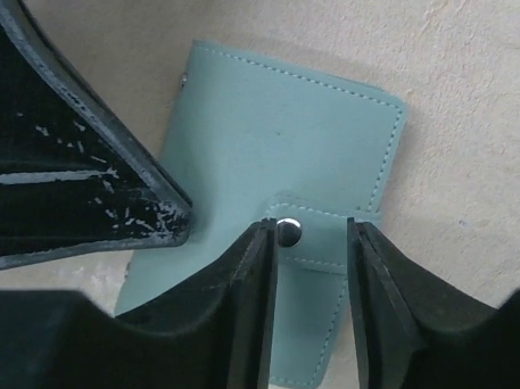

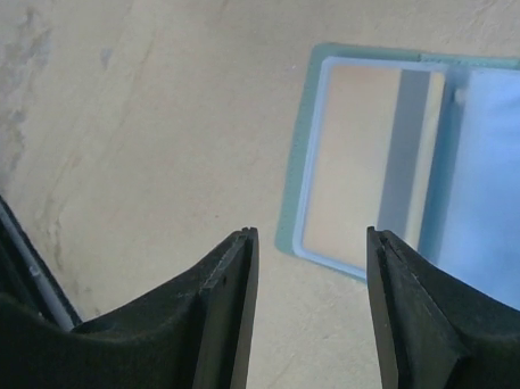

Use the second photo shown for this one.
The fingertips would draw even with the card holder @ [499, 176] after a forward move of 3.7 cm.
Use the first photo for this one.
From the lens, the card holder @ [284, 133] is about 16.8 cm away.
